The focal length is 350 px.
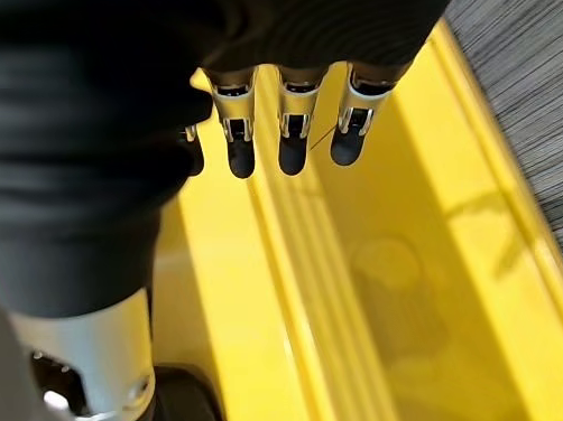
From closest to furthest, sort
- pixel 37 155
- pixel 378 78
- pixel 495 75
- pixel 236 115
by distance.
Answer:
1. pixel 37 155
2. pixel 378 78
3. pixel 236 115
4. pixel 495 75

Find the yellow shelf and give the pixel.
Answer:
(374,282)

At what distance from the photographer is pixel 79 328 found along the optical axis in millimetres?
79

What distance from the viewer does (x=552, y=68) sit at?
61.0cm

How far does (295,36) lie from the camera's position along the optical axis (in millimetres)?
85

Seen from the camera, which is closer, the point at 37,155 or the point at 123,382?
the point at 37,155

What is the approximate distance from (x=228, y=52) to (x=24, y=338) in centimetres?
8.7

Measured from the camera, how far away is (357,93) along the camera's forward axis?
0.141m

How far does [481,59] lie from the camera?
2.178 feet

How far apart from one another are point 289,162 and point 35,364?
14.3 cm

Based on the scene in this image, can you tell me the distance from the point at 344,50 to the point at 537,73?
27.30 inches

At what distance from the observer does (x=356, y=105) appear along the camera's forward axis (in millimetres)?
151

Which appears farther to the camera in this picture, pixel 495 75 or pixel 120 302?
pixel 495 75

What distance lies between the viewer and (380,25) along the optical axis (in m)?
0.086

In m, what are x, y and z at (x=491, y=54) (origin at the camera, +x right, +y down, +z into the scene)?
(0.367, -0.273, 0.656)

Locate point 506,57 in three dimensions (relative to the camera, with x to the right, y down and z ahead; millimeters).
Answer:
(386, -262, 645)

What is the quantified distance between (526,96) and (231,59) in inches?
27.76

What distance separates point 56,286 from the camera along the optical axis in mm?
66
